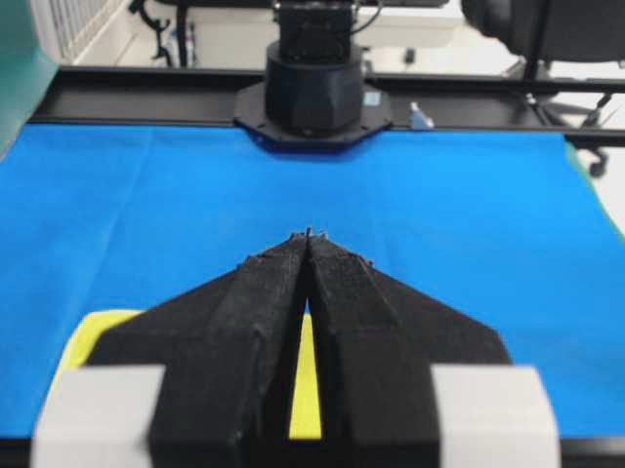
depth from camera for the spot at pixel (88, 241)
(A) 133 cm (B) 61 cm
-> B
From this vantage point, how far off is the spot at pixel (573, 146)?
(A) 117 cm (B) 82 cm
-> B
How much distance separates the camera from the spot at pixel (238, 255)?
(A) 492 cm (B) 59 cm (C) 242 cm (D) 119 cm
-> B
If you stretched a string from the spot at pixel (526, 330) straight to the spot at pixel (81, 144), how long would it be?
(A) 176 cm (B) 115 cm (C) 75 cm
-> C
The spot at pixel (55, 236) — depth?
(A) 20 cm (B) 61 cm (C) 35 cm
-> B
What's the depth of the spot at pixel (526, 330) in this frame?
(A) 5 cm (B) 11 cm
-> B
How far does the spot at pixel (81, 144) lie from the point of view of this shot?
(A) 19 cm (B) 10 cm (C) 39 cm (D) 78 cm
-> D
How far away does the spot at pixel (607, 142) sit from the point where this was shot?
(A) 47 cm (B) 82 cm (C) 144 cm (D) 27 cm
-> B
